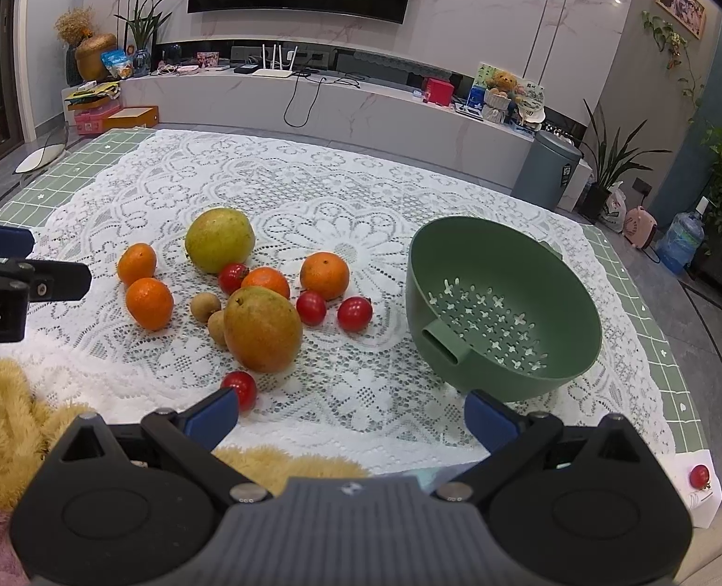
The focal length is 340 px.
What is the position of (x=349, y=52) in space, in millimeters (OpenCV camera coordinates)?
(-53, -1365, 1648)

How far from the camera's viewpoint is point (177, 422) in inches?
3.38

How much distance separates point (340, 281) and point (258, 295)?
0.101 meters

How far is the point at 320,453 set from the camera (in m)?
0.233

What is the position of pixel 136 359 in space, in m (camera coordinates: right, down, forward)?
(-0.194, 0.056, 0.256)

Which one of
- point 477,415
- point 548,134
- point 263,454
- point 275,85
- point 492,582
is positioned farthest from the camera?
point 275,85

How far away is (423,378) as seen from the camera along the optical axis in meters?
0.298

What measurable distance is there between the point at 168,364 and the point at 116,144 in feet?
1.928

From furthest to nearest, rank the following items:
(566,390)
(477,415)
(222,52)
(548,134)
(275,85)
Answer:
(222,52)
(275,85)
(548,134)
(566,390)
(477,415)

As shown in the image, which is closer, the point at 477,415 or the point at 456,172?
the point at 477,415

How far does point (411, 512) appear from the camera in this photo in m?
0.047

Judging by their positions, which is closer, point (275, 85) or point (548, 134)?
point (548, 134)

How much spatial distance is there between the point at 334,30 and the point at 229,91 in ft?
2.176

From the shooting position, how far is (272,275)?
0.986 ft

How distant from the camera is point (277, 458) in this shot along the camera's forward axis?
0.213 metres

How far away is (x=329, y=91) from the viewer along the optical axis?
5.104ft

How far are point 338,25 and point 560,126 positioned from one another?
139.6 centimetres

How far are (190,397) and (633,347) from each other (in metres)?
0.545

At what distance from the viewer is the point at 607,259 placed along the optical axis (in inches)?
21.96

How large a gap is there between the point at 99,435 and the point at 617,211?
239.3cm

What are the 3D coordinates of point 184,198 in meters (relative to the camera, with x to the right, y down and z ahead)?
(-0.244, -0.134, 0.434)

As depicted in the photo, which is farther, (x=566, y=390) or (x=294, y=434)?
(x=566, y=390)

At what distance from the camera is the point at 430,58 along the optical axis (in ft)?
5.171
